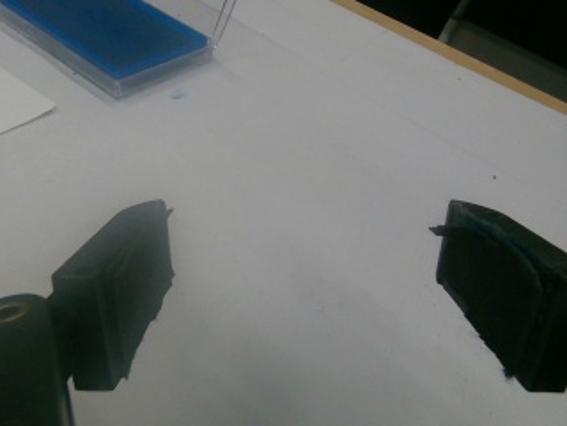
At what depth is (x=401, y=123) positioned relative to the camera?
29.2 cm

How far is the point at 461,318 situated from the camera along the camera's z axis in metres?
0.185

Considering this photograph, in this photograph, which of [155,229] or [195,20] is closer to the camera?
[155,229]

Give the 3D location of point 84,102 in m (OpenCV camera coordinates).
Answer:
(-0.118, -0.066, 0.224)

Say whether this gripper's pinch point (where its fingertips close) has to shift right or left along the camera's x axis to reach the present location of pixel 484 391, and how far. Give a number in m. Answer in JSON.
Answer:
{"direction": "right", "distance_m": 0.078}

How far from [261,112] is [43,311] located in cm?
21.6

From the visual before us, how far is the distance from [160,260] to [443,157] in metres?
0.239

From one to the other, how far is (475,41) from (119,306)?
172.9 centimetres

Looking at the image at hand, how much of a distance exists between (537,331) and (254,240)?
13.2 centimetres

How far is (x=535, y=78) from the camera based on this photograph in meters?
1.463

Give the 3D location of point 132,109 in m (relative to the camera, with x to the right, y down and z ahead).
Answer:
(-0.092, -0.063, 0.230)

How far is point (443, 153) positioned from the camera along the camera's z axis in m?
0.277

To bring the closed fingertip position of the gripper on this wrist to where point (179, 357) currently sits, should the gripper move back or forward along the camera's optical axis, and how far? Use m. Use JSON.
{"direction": "forward", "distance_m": 0.030}

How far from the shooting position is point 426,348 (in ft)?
0.557

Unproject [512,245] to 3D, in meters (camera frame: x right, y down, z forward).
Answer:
(0.045, 0.006, 0.076)

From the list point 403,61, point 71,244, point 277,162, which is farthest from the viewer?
point 403,61

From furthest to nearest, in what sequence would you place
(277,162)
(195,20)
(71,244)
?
1. (195,20)
2. (277,162)
3. (71,244)

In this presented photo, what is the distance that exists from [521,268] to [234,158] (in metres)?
0.172

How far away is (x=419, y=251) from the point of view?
208mm

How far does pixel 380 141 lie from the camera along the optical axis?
0.881 feet

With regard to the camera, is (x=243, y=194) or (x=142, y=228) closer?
(x=142, y=228)

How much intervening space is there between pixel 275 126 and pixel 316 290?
120mm

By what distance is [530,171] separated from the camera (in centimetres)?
28.8

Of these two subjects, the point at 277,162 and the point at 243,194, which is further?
the point at 277,162

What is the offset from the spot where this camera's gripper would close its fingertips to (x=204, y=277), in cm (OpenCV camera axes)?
(-4.0, 2.2, 5.4)

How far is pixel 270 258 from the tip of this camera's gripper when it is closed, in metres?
0.072

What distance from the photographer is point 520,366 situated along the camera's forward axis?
0.074 metres
